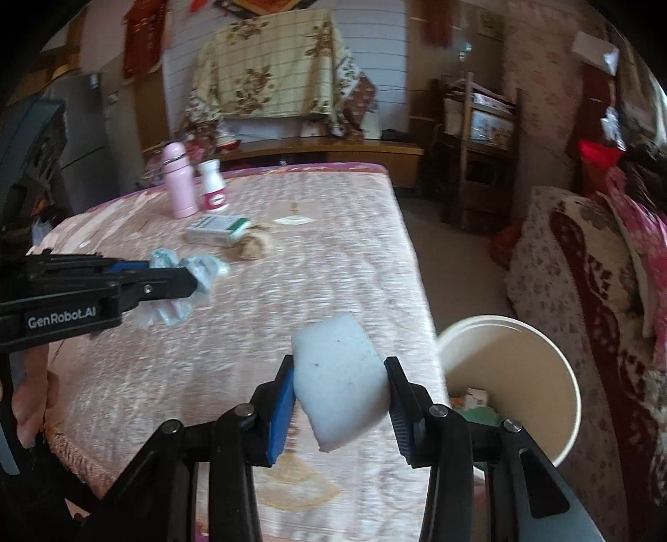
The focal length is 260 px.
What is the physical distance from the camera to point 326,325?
0.403 ft

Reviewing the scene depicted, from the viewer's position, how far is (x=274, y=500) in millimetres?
127

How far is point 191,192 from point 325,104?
1.148 metres

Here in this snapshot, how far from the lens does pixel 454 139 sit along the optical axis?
1117 mm

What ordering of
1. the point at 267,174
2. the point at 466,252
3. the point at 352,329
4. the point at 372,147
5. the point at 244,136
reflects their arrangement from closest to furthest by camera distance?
the point at 352,329 < the point at 267,174 < the point at 466,252 < the point at 372,147 < the point at 244,136

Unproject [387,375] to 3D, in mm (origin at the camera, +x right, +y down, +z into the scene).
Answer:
(21, 35, 103)

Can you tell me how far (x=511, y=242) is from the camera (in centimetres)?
100.1

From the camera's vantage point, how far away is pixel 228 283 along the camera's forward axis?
0.982ft

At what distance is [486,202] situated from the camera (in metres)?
1.170

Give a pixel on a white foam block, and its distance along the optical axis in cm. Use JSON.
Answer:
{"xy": [340, 375], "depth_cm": 10.3}

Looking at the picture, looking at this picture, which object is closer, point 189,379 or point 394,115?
point 189,379

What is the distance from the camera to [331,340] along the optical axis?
0.117m

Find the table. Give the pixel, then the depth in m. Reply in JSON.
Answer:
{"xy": [334, 250], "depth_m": 0.345}

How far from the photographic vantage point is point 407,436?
7.1 cm

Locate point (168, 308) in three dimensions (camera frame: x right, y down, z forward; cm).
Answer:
(-10.9, 0.9, 13.9)

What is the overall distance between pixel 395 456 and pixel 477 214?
4.590 feet

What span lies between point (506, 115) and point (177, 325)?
1.614 meters

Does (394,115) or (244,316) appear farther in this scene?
(394,115)

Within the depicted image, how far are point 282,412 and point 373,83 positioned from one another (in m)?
1.815
